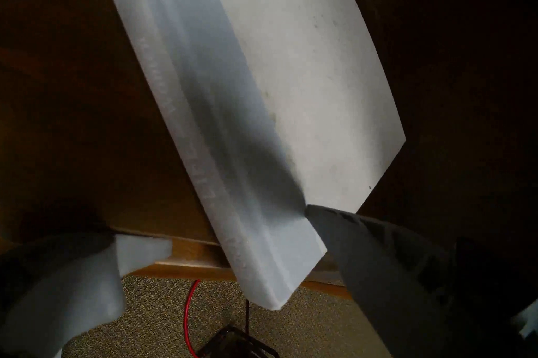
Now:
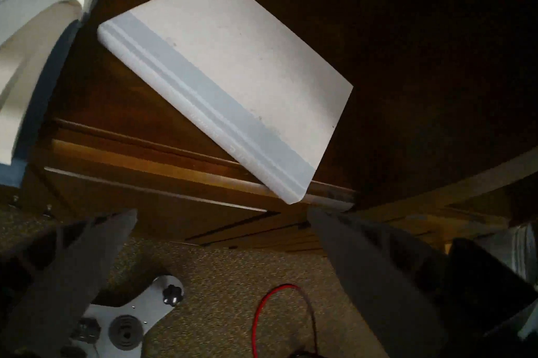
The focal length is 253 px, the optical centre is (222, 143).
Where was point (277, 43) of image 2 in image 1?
[319, 5]
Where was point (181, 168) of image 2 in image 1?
hidden
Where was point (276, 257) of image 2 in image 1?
hidden
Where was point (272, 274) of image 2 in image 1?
hidden
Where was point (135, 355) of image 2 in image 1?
hidden
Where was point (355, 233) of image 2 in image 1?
on the gripper
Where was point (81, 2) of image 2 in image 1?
out of view
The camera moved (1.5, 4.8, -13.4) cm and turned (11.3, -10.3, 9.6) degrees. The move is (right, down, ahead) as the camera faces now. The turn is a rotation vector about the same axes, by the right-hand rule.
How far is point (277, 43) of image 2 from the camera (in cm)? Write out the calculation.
In image 1: (319, 5)
Lens distortion: too large to triangulate
Estimated depth ≈ 29.4 cm
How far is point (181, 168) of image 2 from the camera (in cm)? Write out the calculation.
In image 1: hidden, so can't triangulate
Estimated depth ≈ 22.2 cm
